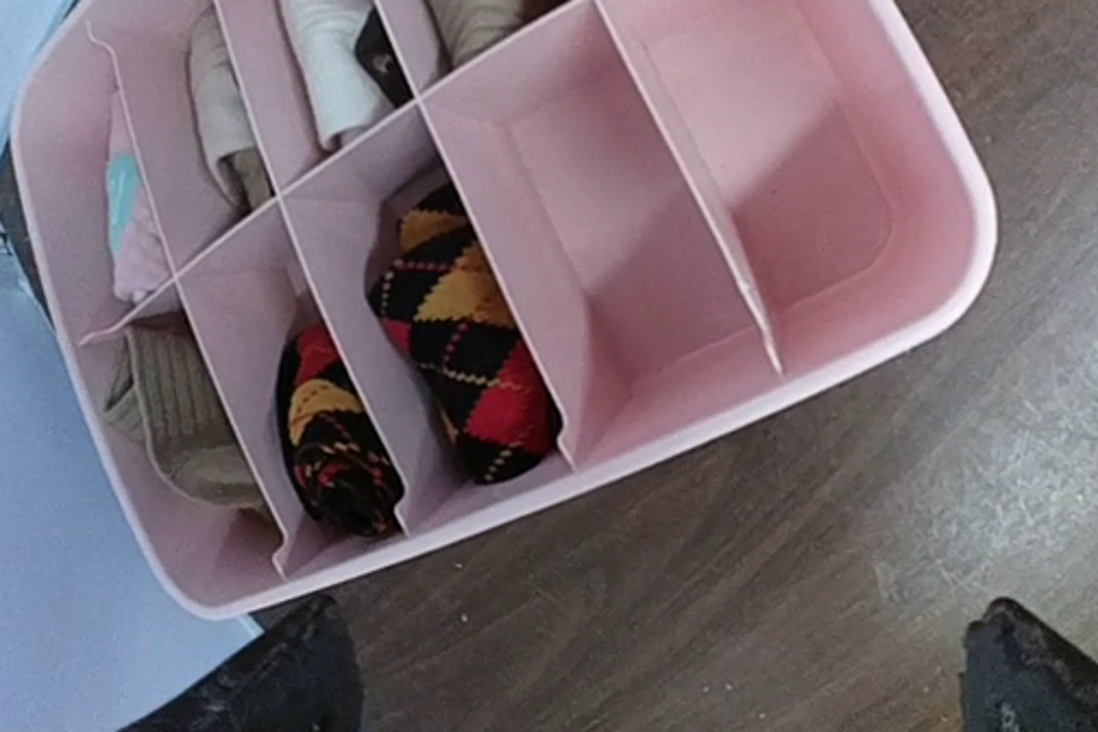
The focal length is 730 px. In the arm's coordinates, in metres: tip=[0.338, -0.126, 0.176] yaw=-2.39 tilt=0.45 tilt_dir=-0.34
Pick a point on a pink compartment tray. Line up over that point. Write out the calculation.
Pink compartment tray: at (809, 164)
Where the gripper would land: (763, 410)
Error right in the picture ≈ 0.016 m
Error up in the picture ≈ 0.085 m
Picture right, in the arm's axes = (cos(yaw), sin(yaw)) = (cos(-2.39), sin(-2.39)) = (-0.731, -0.683)
Picture up, in the arm's axes = (-sin(yaw), cos(yaw)) = (0.683, -0.731)
Move = error right × picture right + error up × picture up = 0.016 × (-0.731, -0.683) + 0.085 × (0.683, -0.731) = (0.046, -0.073) m
Goal = tip + move = (0.338, -0.126) + (0.046, -0.073) = (0.384, -0.199) m
Distance to move = √(0.046² + (-0.073)²) = 0.086 m
Lined up before the move (within 0.02 m)? 0.086 ≥ 0.02, so no
